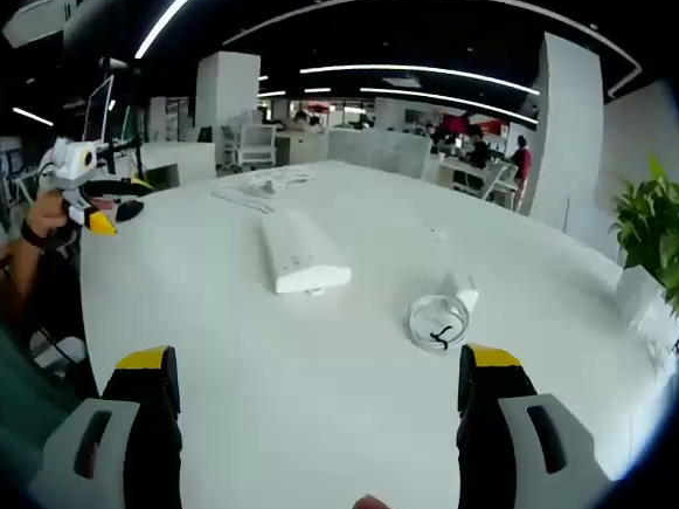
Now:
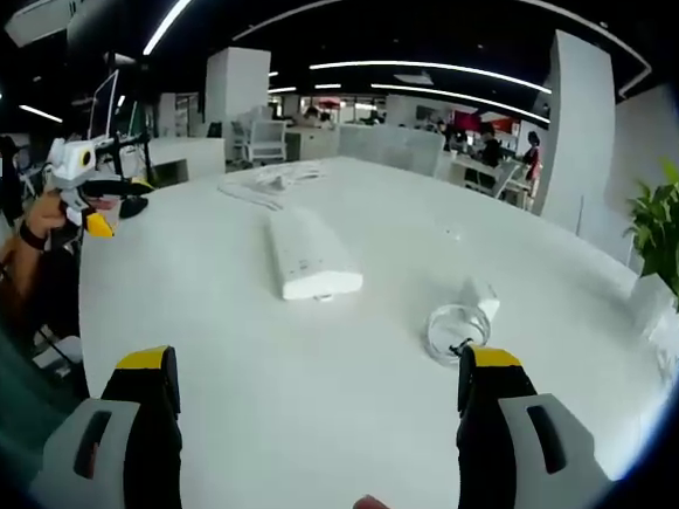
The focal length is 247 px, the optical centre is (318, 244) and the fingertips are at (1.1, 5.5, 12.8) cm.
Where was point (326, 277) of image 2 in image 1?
[316, 272]
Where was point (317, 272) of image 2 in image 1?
[308, 266]
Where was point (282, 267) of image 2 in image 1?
[275, 264]
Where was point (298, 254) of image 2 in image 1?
[290, 251]
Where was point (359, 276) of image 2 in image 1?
[347, 270]
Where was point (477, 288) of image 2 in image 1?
[457, 280]
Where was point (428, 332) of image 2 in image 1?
[410, 321]
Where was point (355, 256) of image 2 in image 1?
[344, 254]
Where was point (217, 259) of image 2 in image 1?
[213, 258]
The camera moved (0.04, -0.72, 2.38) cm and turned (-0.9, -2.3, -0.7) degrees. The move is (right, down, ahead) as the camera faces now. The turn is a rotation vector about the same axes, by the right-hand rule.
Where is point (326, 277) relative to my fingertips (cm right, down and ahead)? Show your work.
Match in image 1: (316, 272)
Lens distortion: small
With the camera's turn undone = (316, 272) rotated by (0.9, 2.3, 0.7) degrees = (326, 268)
Parallax in y = 268 - 277 = -9 px, too small to triangulate
Depth: about 26.5 cm
Right of the camera = (x - centre x) * depth / focal length = (326 - 318) * 26.5 / 247 = 0.9 cm
Down from the camera = (y - centre y) * depth / focal length = (277 - 244) * 26.5 / 247 = 3.5 cm
From the fingertips = (right, down, depth) - fingertips = (0.9, 3.5, 26.5) - (1.1, 5.5, 12.8) = (-0.2, -2.0, 13.7) cm
If I closed now, would that point be between the fingertips? no
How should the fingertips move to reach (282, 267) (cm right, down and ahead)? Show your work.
Match in image 1: (275, 264)
Lens distortion: small
With the camera's turn undone = (275, 264) rotated by (0.9, 2.3, 0.7) degrees = (285, 260)
Parallax in y = 260 - 267 = -7 px, too small to triangulate
Depth: about 28.6 cm
Right of the camera = (x - centre x) * depth / focal length = (282 - 318) * 28.6 / 247 = -4.2 cm
Down from the camera = (y - centre y) * depth / focal length = (267 - 244) * 28.6 / 247 = 2.7 cm
From the fingertips = (right, down, depth) - fingertips = (-4.2, 2.7, 28.6) - (1.1, 5.5, 12.8) = (-5.3, -2.8, 15.8) cm
If I closed now, would that point be between the fingertips? no
